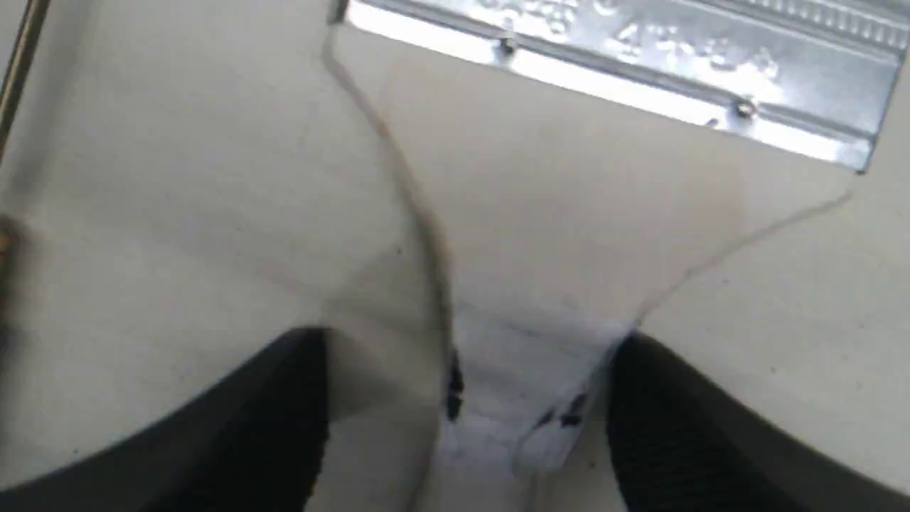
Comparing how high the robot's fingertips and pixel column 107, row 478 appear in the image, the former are higher.
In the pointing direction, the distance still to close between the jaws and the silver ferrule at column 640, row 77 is 1.1 cm.
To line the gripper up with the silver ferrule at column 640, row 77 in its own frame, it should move 3.0 cm to the right and 5.5 cm up.
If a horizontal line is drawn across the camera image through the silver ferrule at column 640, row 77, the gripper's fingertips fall below it.
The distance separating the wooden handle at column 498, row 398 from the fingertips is 0.8 cm.
